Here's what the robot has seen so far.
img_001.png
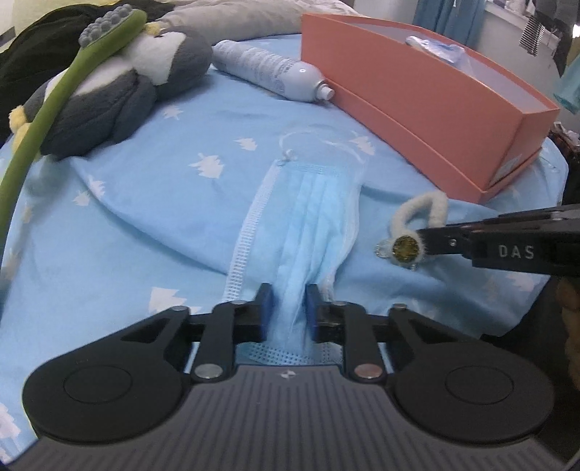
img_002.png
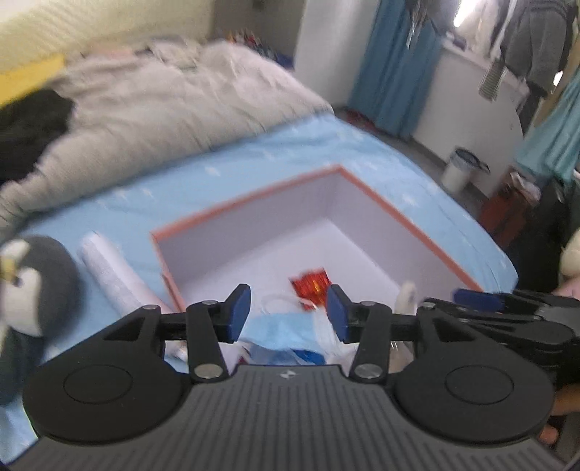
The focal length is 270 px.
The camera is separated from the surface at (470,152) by 1715 mm.
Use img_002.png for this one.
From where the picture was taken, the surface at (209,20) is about 1369 mm away.
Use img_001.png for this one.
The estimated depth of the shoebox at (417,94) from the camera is 234 mm.
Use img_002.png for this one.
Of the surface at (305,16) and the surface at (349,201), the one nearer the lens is the surface at (349,201).
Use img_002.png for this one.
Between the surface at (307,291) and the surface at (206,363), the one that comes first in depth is the surface at (206,363).
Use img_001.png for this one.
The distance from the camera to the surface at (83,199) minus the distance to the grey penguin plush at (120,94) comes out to -36 mm.
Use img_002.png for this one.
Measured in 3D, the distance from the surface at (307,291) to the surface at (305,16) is 1739 mm.
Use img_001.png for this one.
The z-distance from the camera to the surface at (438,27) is 1579 mm.
